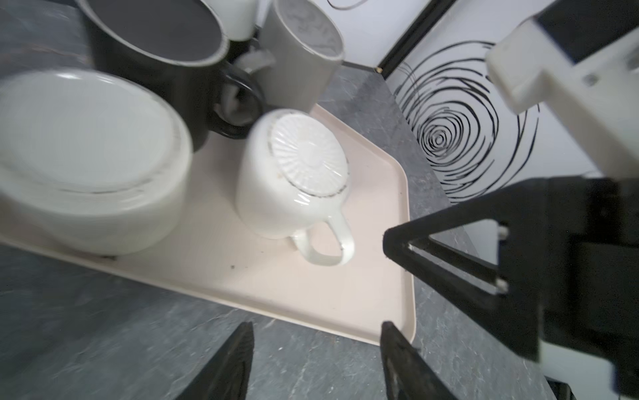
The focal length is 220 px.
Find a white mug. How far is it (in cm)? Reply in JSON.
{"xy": [294, 181], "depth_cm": 15.8}
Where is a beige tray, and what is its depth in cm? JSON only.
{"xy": [211, 261], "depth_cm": 19.1}
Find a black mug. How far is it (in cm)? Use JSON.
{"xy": [158, 43], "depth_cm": 13.2}
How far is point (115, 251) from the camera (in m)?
0.15
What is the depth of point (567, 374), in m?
0.43
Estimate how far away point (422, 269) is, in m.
0.12
